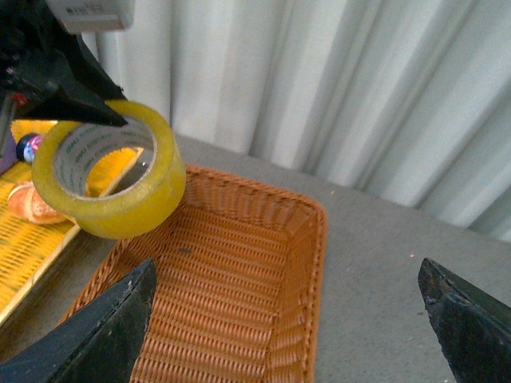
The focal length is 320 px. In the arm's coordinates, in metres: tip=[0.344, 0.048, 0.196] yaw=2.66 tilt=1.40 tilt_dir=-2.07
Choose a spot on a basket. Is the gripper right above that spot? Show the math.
Basket: at (238, 253)
Where the gripper would land: below the image
Error right in the image ≈ 0.011 m
Error up in the image ≈ 0.235 m
Image right, in the arm's axes = (cos(yaw), sin(yaw)) = (cos(2.66), sin(2.66)) = (-0.886, 0.463)
Image up, in the arm's axes = (-sin(yaw), cos(yaw)) = (-0.463, -0.886)
Move = error right × image right + error up × image up = 0.011 × (-0.886, 0.463) + 0.235 × (-0.463, -0.886) = (-0.119, -0.203) m
Target = tip + move = (0.344, 0.048) + (-0.119, -0.203) = (0.225, -0.155) m
Length of the move = √((-0.119)² + (-0.203)²) = 0.235 m
Lined up (within 0.02 m)? 0.235 ≥ 0.02, so no
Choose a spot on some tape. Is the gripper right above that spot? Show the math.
Tape: at (73, 147)
Where the gripper would land: below the image
Error right in the image ≈ -0.158 m
Error up in the image ≈ 0.179 m
Image right, in the arm's axes = (cos(yaw), sin(yaw)) = (cos(2.66), sin(2.66)) = (-0.886, 0.463)
Image up, in the arm's axes = (-sin(yaw), cos(yaw)) = (-0.463, -0.886)
Move = error right × image right + error up × image up = -0.158 × (-0.886, 0.463) + 0.179 × (-0.463, -0.886) = (0.057, -0.232) m
Target = tip + move = (0.344, 0.048) + (0.057, -0.232) = (0.401, -0.184) m
Length of the move = √(0.057² + (-0.232)²) = 0.239 m
Lined up (within 0.02 m)? 0.239 ≥ 0.02, so no
